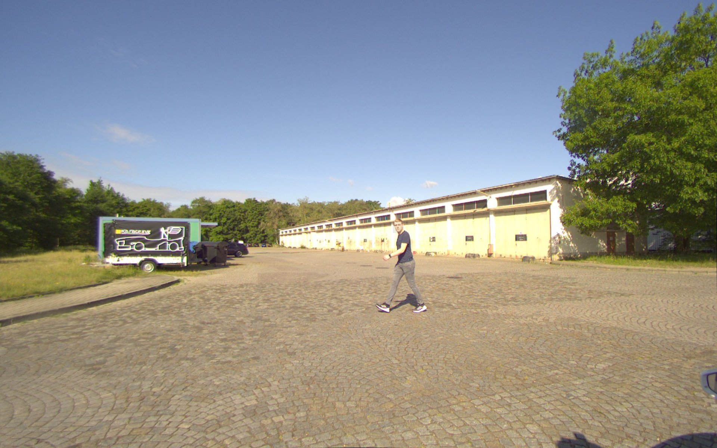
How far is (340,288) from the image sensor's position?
10.9 m

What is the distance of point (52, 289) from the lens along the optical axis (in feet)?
32.7

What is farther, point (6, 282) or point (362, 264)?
point (362, 264)

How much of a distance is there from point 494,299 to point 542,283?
4.31 meters

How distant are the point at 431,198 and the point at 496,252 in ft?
34.5

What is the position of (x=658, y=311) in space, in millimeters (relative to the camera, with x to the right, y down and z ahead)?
(5935, 1632, 7346)

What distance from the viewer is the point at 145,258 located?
54.9 ft

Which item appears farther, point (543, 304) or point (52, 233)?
point (52, 233)

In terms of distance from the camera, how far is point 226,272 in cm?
1615

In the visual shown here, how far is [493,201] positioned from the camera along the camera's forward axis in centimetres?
3064

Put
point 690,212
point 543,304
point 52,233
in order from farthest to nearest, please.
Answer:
point 52,233
point 690,212
point 543,304

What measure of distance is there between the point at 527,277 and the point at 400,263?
8333 millimetres

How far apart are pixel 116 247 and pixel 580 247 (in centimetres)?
2823

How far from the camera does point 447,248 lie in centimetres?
3637

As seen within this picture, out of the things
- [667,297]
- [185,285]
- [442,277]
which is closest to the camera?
[667,297]

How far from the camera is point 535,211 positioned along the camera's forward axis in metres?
26.8

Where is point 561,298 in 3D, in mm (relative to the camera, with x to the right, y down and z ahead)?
(4942, 1694, 9067)

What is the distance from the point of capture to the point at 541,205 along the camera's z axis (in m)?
26.4

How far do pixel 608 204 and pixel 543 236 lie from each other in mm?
6360

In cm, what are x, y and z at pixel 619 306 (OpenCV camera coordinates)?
(547, 163, 779)

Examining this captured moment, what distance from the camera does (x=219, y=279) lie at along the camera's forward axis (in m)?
13.7

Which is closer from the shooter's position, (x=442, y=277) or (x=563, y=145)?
(x=442, y=277)

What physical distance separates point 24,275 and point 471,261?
21413mm
